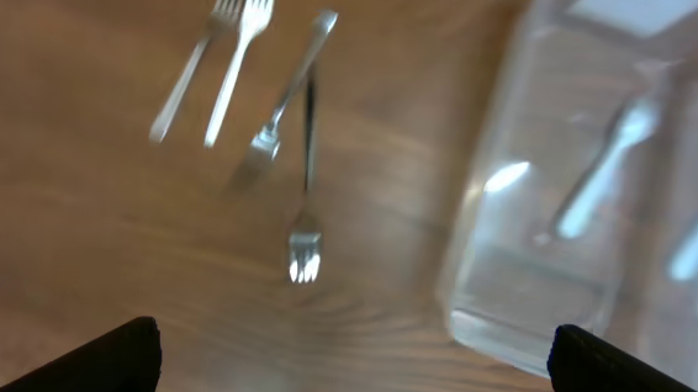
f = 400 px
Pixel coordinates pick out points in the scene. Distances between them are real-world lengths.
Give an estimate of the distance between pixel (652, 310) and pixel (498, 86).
25.6 cm.

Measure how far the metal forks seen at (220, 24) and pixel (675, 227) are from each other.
47.7 cm.

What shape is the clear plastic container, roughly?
Rectangular with rounded corners

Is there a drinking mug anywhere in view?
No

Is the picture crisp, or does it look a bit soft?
Soft and blurry

